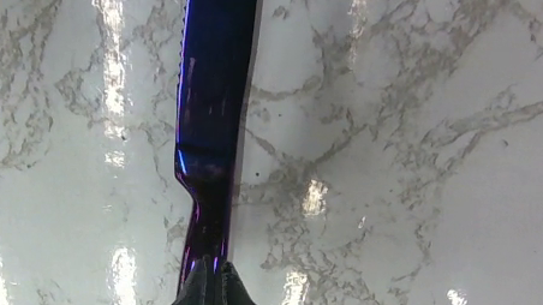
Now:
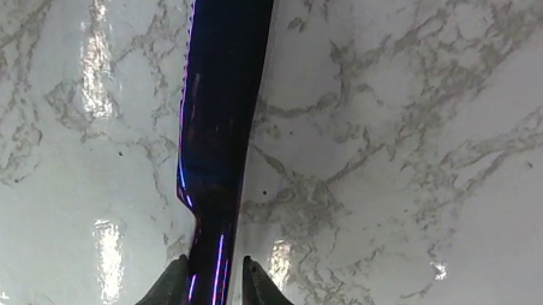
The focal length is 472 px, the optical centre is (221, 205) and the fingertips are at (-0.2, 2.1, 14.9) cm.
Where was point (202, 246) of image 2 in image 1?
[199, 229]
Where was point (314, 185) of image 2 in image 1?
[303, 166]
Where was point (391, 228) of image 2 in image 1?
[378, 209]
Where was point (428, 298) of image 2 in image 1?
[418, 281]
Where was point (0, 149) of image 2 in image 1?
[15, 135]
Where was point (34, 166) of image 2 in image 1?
[44, 151]
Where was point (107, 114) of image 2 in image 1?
[111, 100]
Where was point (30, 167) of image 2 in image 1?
[41, 152]
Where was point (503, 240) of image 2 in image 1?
[487, 220]
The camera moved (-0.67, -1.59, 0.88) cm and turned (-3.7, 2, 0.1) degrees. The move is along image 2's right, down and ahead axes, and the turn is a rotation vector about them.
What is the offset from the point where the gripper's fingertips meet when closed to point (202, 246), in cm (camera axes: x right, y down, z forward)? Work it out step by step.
Match in image 1: (199, 229)
Lens distortion: small
Without the rotation = (199, 229) rotated by (3.7, -2, -0.1) degrees = (183, 199)
Parallax in y = 199 - 246 = -47 px
Pixels from centre = 199 - 205 = -6 px
Depth = (focal length * move down - pixels from centre * move ahead) / parallax = (472 * (-1.59) - (-6) * 0.88) / (-47) = (-750.48 - (-5.28)) / (-47) = -745.2 / (-47) = 15.9 cm
Right of the camera = (x - centre x) * depth / focal length = (202 - 221) * 15.9 / 472 = -0.6 cm
Down from the camera = (y - centre y) * depth / focal length = (246 - 205) * 15.9 / 472 = 1.4 cm
Offset = (right, down, depth) - fingertips = (-0.6, 1.4, 15.9) - (-0.2, 2.1, 14.9) = (-0.4, -0.7, 1.0) cm
Is that point where the fingertips would close? maybe
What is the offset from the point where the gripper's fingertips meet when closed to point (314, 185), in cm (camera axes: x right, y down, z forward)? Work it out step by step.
Match in image 1: (303, 166)
Lens distortion: small
Without the rotation = (303, 166) rotated by (3.7, -2, -0.1) degrees = (287, 135)
Parallax in y = 135 - 185 = -50 px
Pixels from centre = 135 - 205 = -70 px
Depth = (focal length * move down - pixels from centre * move ahead) / parallax = (472 * (-1.59) - (-70) * 0.88) / (-50) = (-750.48 - (-61.6)) / (-50) = -688.88 / (-50) = 13.8 cm
Right of the camera = (x - centre x) * depth / focal length = (314 - 221) * 13.8 / 472 = 2.7 cm
Down from the camera = (y - centre y) * depth / focal length = (185 - 205) * 13.8 / 472 = -0.6 cm
Offset = (right, down, depth) - fingertips = (2.7, -0.6, 13.8) - (-0.2, 2.1, 14.9) = (2.9, -2.7, -1.1) cm
Is that point where the fingertips would close? no
